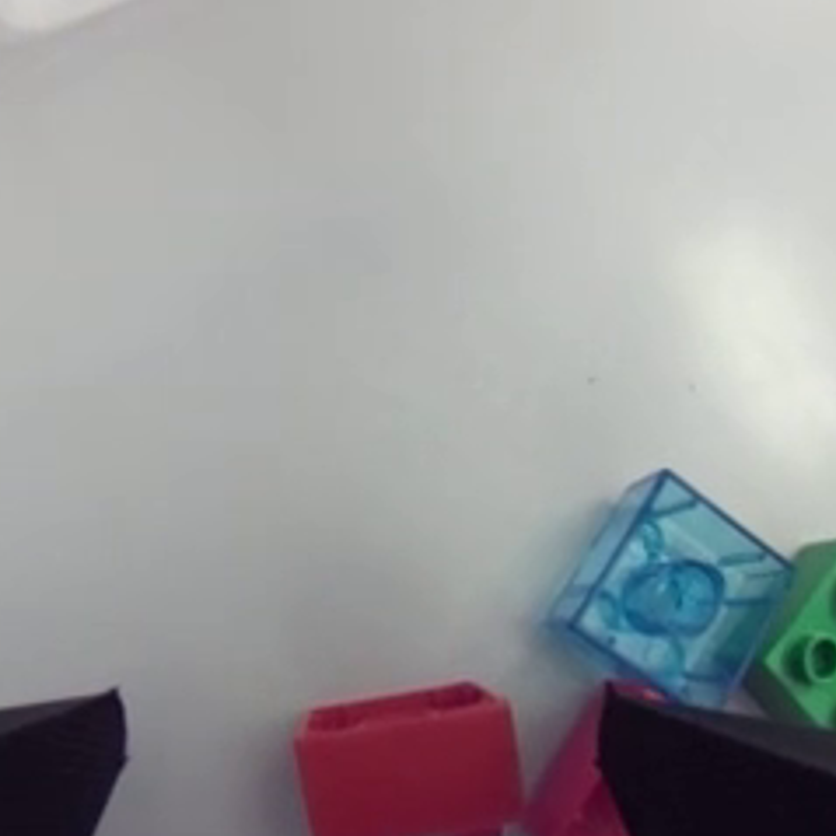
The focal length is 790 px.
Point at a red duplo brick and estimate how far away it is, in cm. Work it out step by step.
Location: (411, 778)
Opposite edges: (302, 796), (516, 759)
Size in pixels = sqrt((516 - 302)**2 + (796 - 759)**2) = 217 px
True size ~ 3.1 cm
Depth = focal length * true size / size in pixels = 790 * 3.1 / 217 = 11.3 cm
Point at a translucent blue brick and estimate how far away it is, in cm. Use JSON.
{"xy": [666, 599], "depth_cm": 12.4}
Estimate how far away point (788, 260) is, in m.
0.154
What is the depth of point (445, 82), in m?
0.157
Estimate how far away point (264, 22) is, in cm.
15.9
